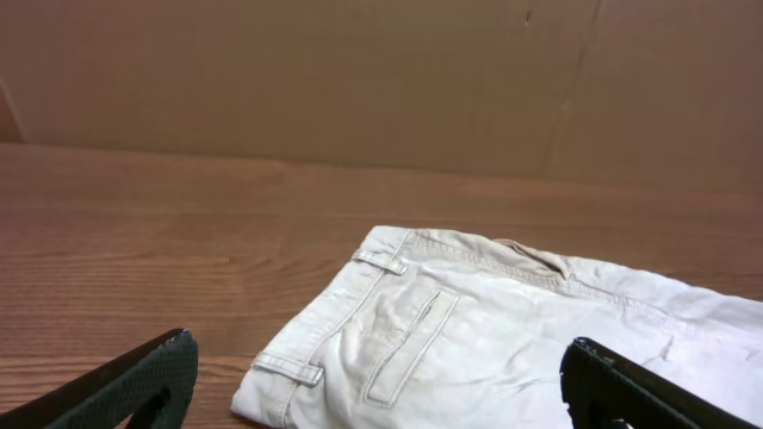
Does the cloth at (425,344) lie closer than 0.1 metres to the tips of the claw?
No.
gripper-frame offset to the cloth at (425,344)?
Right: 0.032 metres, down: 0.143 metres, forward: 0.148 metres.
